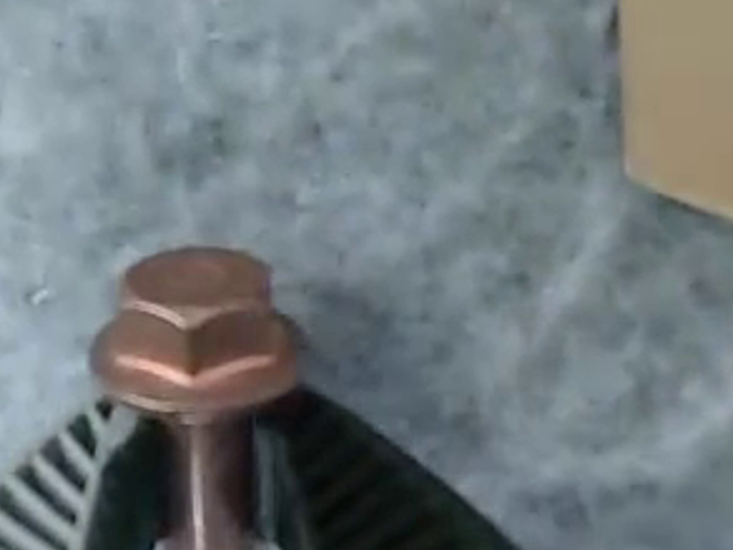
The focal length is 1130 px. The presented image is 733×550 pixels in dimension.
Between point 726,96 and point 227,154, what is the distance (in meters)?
0.051

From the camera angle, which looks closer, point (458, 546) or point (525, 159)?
point (458, 546)

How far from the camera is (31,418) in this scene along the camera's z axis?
0.409ft

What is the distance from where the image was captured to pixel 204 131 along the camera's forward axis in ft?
0.393

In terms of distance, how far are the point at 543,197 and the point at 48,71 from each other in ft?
0.179

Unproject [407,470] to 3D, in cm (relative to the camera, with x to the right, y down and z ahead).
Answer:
(0.4, 1.8, 10.7)

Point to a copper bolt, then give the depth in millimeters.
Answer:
(209,528), 116 millimeters

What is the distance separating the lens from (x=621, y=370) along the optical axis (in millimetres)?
129

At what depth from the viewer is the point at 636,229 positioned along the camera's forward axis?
0.125m

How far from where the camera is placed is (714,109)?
0.319 feet

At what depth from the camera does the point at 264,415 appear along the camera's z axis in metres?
0.114

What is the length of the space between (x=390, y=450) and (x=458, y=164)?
0.106 feet

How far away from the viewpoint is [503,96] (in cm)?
12.1

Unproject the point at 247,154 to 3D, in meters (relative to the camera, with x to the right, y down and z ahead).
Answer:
(-0.013, -0.013, 0.120)

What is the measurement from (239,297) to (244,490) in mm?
23

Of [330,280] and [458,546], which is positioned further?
[330,280]

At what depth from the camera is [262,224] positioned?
12.2cm
